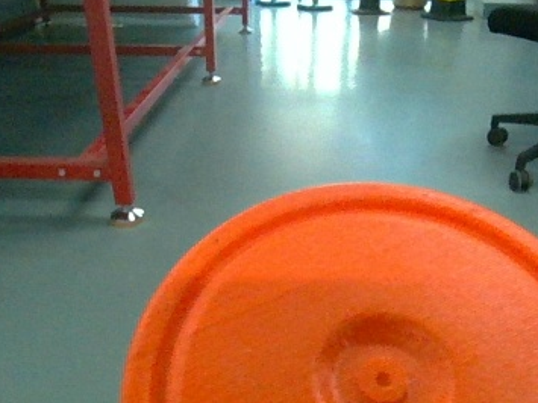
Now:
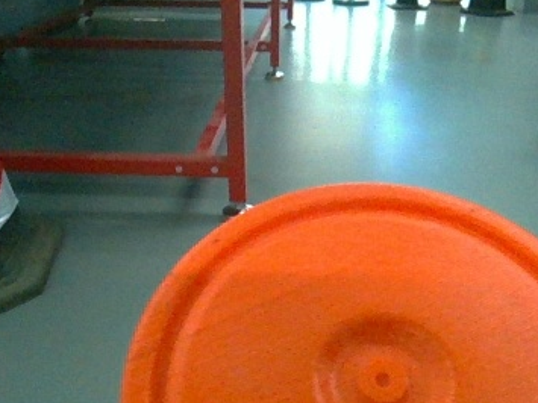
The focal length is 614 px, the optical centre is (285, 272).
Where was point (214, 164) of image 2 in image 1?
[97, 167]
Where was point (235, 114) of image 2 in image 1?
[114, 118]
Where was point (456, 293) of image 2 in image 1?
moved
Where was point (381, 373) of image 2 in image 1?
moved
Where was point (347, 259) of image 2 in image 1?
moved
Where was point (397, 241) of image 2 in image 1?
moved
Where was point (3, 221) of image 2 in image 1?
out of view
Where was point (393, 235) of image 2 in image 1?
moved
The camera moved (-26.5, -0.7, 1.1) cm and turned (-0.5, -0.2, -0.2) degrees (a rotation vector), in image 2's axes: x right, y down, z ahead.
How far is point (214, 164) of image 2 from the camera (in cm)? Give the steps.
Same point in image 1: (97, 167)
Lens distortion: small
Corrected for the turn = (97, 167) rotated by (0.5, 0.2, 0.2) degrees = (99, 161)
Shift in x = 99 - 214 = -115 px
Pixels from centre = 99 - 285 = -186 px
Depth = (focal length × move right - pixels from centre × move ahead) / shift = (614 × (-26.5) - (-186) × 1.1) / (-115) = (-16271 - (-204.6)) / (-115) = -16066.4 / (-115) = 139.7 cm
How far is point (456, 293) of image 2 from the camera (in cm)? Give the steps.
Same point in image 1: it moved, so can't triangulate
Depth ≈ 6.3 cm
